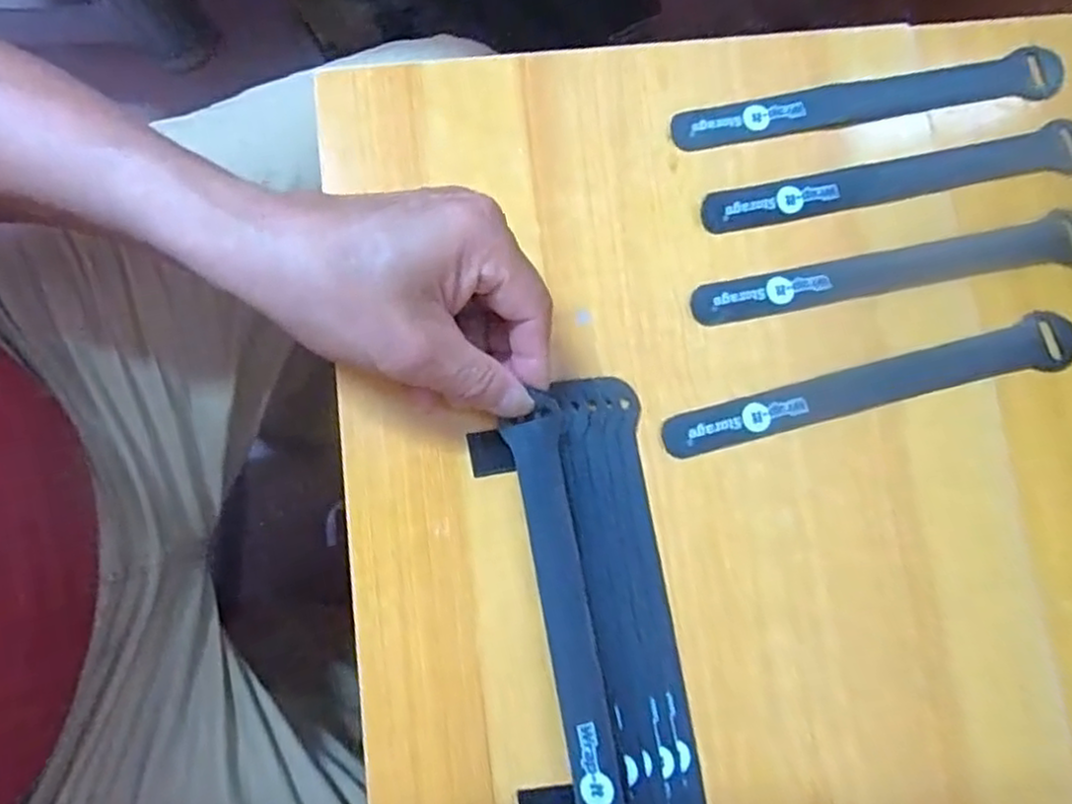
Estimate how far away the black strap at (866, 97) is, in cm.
34.7
